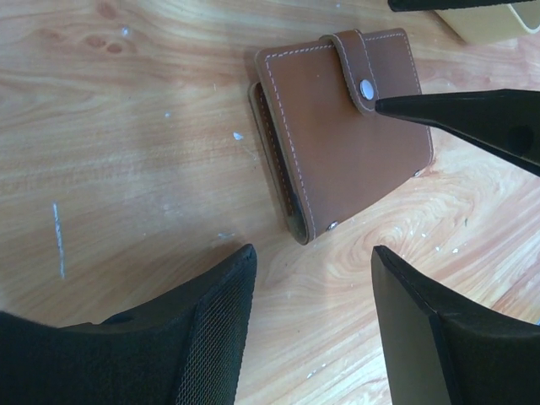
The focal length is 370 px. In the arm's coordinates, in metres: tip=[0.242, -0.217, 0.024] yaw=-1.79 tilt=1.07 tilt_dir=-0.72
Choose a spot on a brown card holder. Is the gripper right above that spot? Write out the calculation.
Brown card holder: pixel (347, 152)
Spot straight below the gripper: (282, 247)
Offset right in the picture: about 0.024 m
Offset up in the picture: about 0.044 m
Picture right, in the arm's axes = (cos(yaw), sin(yaw)) = (cos(-1.79), sin(-1.79)) = (-0.217, -0.976)
Picture up, in the arm's axes = (-sin(yaw), cos(yaw)) = (0.976, -0.217)
Move = offset right * picture right + offset up * picture up = 0.024 * (-0.217, -0.976) + 0.044 * (0.976, -0.217) = (0.038, -0.033) m
Target = tip + move = (0.242, -0.217) + (0.038, -0.033) = (0.280, -0.250) m
Distance to move = sqrt(0.038^2 + (-0.033)^2) = 0.050 m
Lined up (within 0.02 m)? 0.050 >= 0.02, so no
